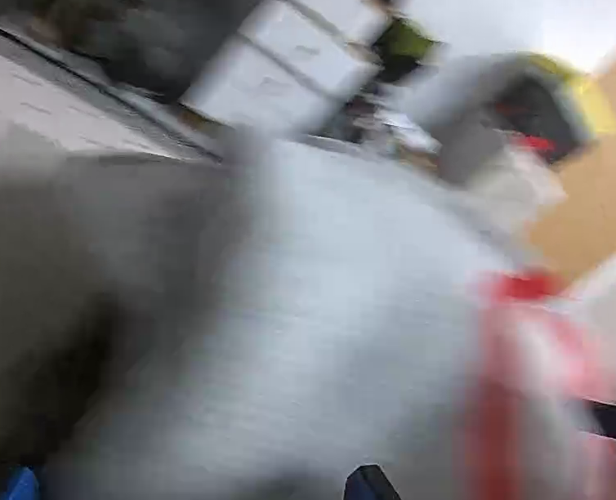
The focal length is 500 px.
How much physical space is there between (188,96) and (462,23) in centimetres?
94.1

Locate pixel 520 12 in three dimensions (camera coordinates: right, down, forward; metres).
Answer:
(0.751, -0.807, 1.420)

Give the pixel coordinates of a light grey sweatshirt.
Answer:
(273, 375)

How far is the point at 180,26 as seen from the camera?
3.575 feet

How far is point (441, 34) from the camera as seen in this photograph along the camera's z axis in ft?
4.914

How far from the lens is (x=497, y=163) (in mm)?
1353

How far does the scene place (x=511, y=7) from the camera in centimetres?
141.6

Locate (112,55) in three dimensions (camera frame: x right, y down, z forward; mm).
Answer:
(-463, -517, 1125)

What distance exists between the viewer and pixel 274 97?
1191 mm

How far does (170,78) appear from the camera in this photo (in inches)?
45.77

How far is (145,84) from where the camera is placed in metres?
1.169

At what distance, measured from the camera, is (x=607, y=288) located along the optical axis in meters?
1.855
